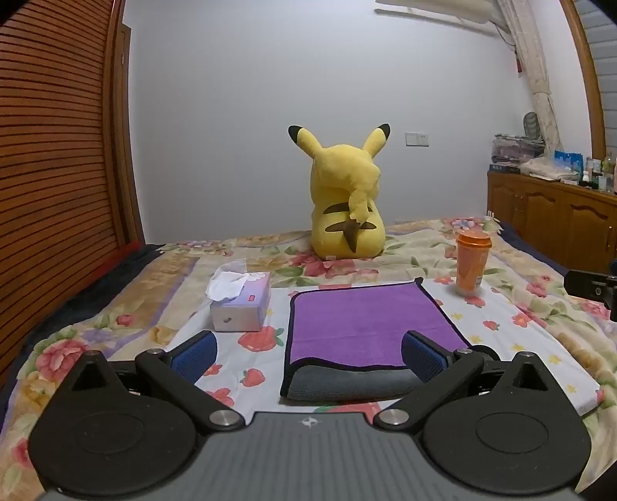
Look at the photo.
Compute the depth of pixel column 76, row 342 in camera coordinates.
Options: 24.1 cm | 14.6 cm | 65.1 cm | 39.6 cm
39.6 cm
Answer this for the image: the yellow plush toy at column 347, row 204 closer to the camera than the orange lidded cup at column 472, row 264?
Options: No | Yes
No
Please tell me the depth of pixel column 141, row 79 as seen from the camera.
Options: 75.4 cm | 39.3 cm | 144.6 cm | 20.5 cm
144.6 cm
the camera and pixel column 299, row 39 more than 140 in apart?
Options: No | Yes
No
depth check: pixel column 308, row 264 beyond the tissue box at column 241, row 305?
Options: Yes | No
Yes
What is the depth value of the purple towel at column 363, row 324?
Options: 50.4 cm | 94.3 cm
50.4 cm
